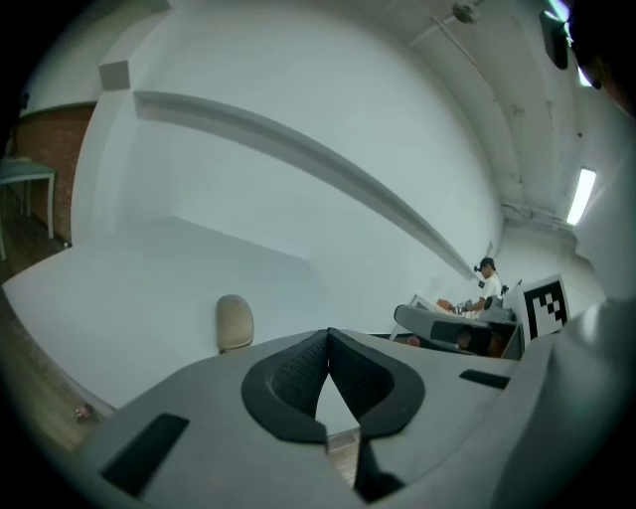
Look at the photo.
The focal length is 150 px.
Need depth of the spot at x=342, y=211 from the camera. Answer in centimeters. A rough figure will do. It's 110cm away.
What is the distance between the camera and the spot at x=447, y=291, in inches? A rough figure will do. About 86in from the camera.
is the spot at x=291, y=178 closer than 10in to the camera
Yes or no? No
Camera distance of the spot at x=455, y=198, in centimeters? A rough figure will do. Roughly 129cm.
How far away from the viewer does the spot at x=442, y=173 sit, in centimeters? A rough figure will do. It's about 112cm away.
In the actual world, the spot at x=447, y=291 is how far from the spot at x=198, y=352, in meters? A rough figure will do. Roughly 3.18m in a straight line.
